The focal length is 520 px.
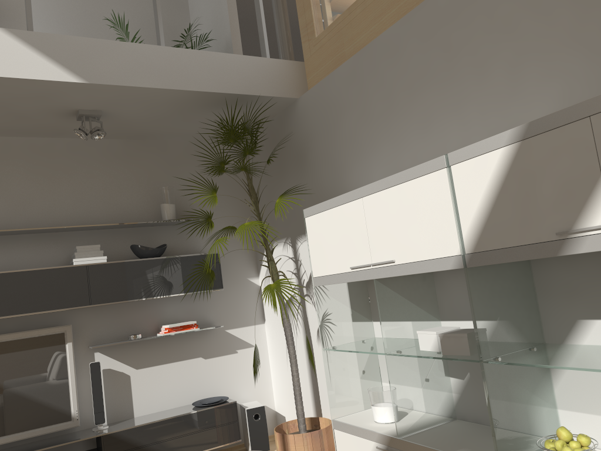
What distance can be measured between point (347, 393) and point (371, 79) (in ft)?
6.27

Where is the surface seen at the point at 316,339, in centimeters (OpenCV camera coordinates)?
(12, 86, 394)

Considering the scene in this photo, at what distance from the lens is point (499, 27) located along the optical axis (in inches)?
93.1

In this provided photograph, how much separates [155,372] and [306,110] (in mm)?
2386

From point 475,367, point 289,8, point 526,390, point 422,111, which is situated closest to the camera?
point 526,390

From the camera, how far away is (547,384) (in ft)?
7.28

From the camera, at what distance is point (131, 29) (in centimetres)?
570

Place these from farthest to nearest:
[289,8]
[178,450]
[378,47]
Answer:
[289,8], [178,450], [378,47]

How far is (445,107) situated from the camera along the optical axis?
2679mm

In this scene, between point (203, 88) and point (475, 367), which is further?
point (203, 88)

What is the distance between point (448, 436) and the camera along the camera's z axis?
8.16ft

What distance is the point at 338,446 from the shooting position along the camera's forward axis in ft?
9.87

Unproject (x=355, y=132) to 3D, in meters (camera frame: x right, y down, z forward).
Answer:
(0.35, -0.60, 3.35)

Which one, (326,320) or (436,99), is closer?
(436,99)

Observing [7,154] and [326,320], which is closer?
[326,320]

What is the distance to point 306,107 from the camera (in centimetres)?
386

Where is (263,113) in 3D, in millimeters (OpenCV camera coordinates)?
(-300, -899, 4187)

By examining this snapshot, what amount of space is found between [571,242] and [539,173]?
26cm

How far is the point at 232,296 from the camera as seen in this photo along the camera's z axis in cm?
459

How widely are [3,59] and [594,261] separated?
3210mm

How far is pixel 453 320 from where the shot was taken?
2.72 m

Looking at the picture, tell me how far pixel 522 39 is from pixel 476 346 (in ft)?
4.43

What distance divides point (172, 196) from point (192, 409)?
67.3 inches
